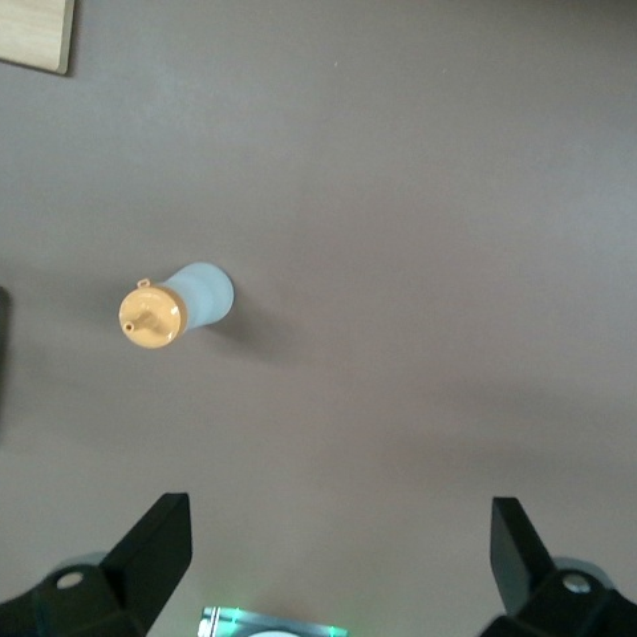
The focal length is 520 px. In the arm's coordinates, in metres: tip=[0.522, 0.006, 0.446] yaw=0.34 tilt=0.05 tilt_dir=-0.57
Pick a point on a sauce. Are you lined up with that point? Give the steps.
Sauce: at (181, 301)
Spot straight below the gripper: (353, 312)
Offset right in the image ~ -0.153 m
Offset up in the image ~ 0.032 m
Image right, in the arm's axes = (cos(yaw), sin(yaw)) = (cos(0.34), sin(0.34)) = (0.943, 0.333)
Image up, in the arm's axes = (-sin(yaw), cos(yaw)) = (-0.333, 0.943)
Move = offset right * image right + offset up * image up = -0.153 * (0.943, 0.333) + 0.032 * (-0.333, 0.943) = (-0.155, -0.021) m
Goal = tip + move = (0.522, 0.006) + (-0.155, -0.021) = (0.367, -0.015) m
Length of the move = sqrt((-0.155)**2 + (-0.021)**2) = 0.156 m
Lined up (within 0.02 m)? 0.156 >= 0.02, so no
